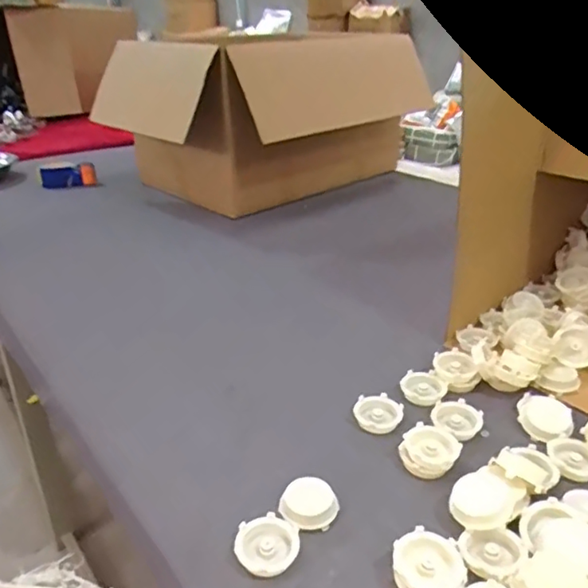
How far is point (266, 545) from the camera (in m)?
0.51
